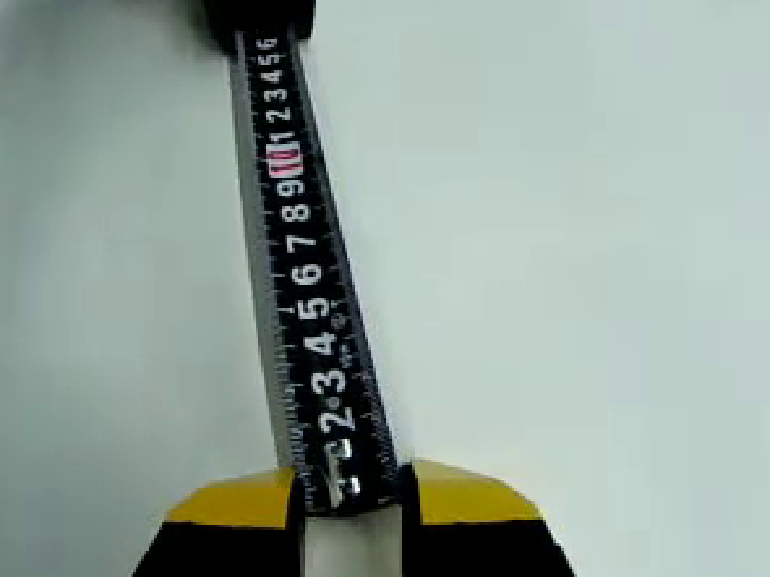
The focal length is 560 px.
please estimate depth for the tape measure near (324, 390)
~125 millimeters
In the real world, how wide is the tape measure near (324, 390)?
~24 millimeters
